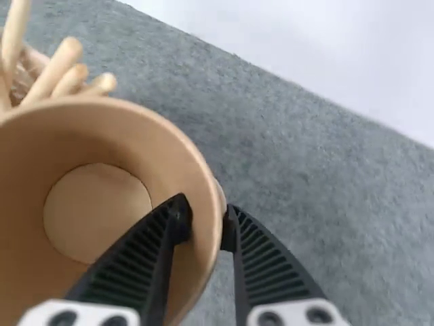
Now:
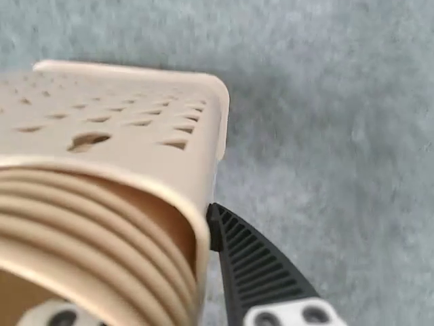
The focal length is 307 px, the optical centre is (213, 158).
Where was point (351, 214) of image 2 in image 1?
out of view
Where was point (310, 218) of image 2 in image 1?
out of view
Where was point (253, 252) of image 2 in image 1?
on the gripper
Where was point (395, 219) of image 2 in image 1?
out of view
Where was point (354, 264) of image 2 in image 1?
out of view
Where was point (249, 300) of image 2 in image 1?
on the gripper
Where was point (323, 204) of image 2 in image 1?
out of view
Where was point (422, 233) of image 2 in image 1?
out of view
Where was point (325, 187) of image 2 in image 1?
out of view
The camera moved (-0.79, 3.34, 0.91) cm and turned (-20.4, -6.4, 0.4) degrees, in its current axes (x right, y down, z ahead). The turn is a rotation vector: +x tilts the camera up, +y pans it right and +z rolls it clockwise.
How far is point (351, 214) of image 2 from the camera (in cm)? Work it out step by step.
Same point in image 1: out of view, so can't triangulate
Depth ~ 26.8 cm
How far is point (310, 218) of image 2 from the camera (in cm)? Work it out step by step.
Same point in image 1: out of view, so can't triangulate
Depth ~ 26.6 cm
